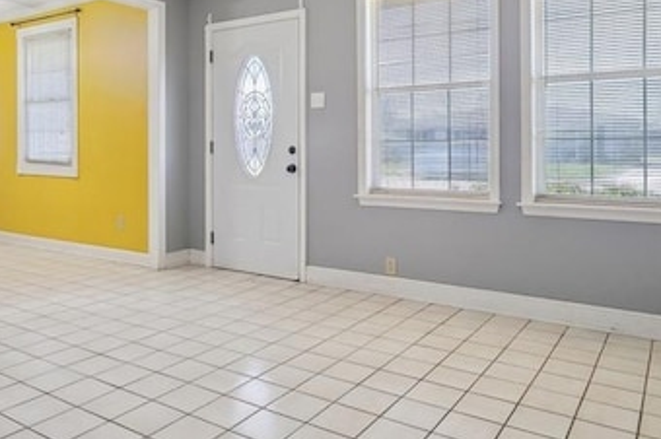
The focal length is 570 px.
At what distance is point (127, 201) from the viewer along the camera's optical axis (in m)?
5.47

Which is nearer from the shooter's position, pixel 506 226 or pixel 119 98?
pixel 506 226

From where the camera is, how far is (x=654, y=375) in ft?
9.82

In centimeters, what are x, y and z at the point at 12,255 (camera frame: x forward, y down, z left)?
(587, 37, 336)

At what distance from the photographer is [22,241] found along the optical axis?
6.42 meters

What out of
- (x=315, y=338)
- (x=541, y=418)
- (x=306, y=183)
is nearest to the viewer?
(x=541, y=418)

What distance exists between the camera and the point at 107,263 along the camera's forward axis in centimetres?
553

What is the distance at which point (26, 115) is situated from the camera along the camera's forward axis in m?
6.28

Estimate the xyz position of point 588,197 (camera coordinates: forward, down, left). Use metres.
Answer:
(3.67, -0.16, -1.60)

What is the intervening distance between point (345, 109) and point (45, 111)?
12.1ft

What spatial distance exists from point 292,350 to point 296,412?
746mm

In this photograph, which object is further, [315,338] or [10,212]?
[10,212]

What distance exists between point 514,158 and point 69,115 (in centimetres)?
457

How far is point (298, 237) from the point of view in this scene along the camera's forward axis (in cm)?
485

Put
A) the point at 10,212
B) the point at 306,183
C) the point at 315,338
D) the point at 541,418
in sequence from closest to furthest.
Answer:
the point at 541,418
the point at 315,338
the point at 306,183
the point at 10,212

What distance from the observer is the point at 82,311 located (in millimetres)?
3898

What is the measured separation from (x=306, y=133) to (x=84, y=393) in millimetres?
2726

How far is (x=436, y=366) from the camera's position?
3.05 meters

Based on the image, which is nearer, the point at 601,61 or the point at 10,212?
the point at 601,61

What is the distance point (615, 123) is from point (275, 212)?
106 inches

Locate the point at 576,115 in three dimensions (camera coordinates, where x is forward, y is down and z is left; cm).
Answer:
(364, -67, -154)

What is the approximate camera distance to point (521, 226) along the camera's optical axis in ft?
12.7

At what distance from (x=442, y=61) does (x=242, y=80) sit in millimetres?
1882
